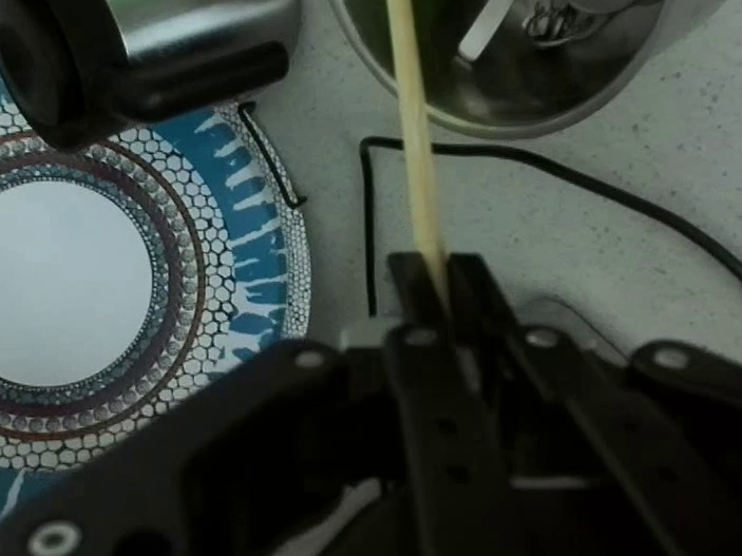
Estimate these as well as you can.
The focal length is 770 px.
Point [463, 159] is 0 mm above the work surface.
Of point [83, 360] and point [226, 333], point [83, 360] is higher.
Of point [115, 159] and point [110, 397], point [115, 159] is lower.
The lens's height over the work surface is 367 mm.
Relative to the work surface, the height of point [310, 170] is 0 mm.
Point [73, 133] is 170 mm above the work surface.
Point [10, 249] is 189 mm above the work surface.
